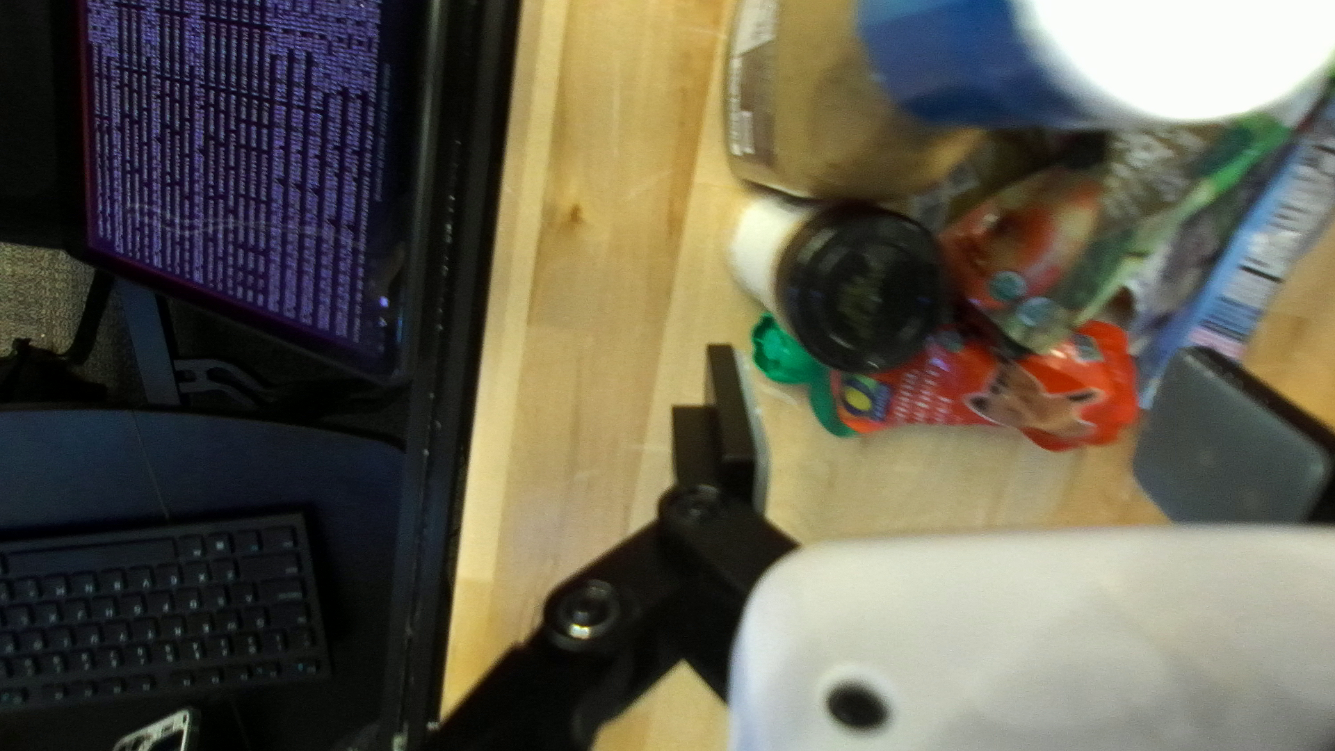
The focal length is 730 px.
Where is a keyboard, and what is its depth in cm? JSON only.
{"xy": [154, 606], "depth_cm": 51.1}
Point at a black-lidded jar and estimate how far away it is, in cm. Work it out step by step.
Pixel: (861, 284)
Edges: (830, 366), (845, 203)
Span in the image = sqrt((845 - 830)^2 + (366 - 203)^2) = 164 px
Actual span ≈ 4.4 cm
Distance from the camera = focal length * actual span / span in the image = 730 * 4.4 / 164 = 19.6 cm
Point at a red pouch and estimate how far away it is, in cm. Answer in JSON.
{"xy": [973, 389], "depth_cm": 27.9}
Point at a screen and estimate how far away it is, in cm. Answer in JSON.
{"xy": [237, 154], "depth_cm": 29.2}
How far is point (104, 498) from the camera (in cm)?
50.8
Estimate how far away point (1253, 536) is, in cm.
9.0
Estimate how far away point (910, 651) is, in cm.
7.6
